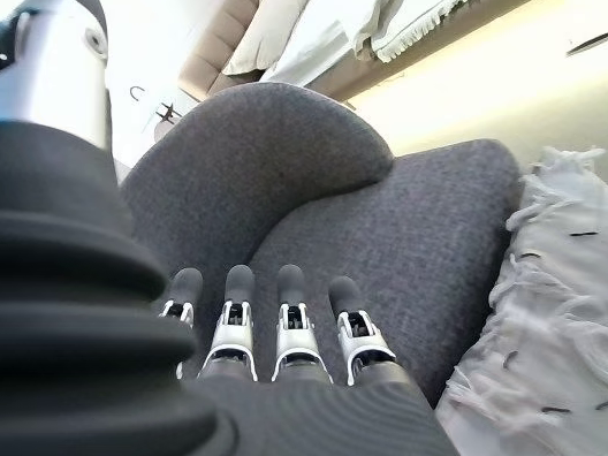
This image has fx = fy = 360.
Distance of point (377, 357) from the lens? In inches, please. Leave out the unit.
4.4

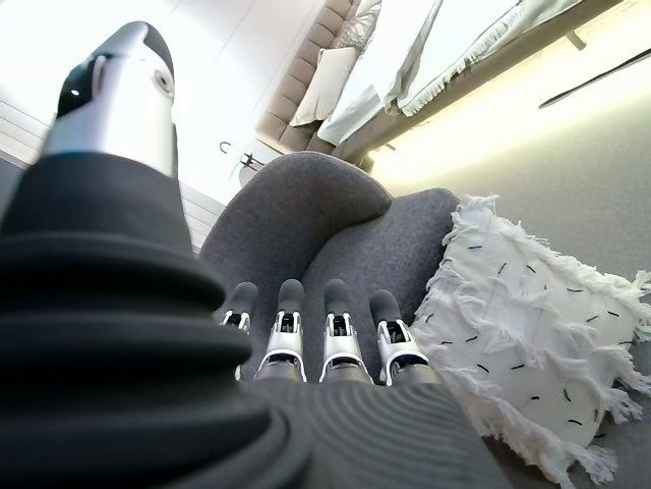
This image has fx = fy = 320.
Distance of point (283, 212) from the lens? In inches, please. Leave out the unit.
46.4

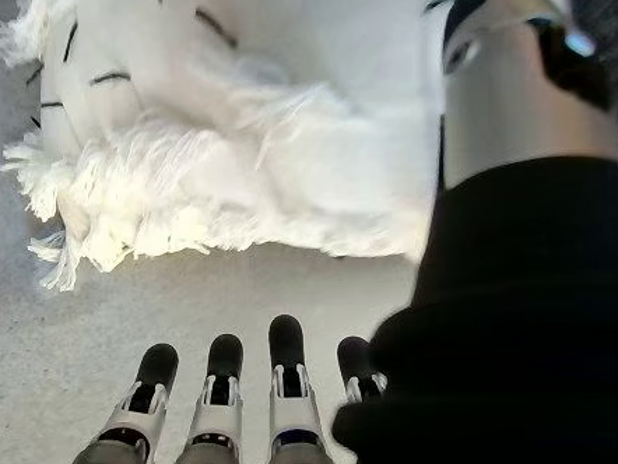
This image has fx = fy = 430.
Distance of point (182, 229) from the lens? In inches, please. Leave out the unit.
12.2

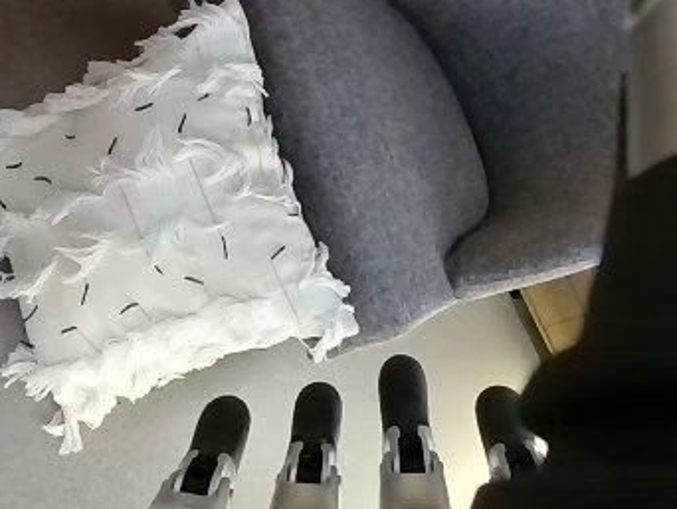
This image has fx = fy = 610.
Distance of point (567, 84) from the lens? In inches, please. Leave out the unit.
46.1

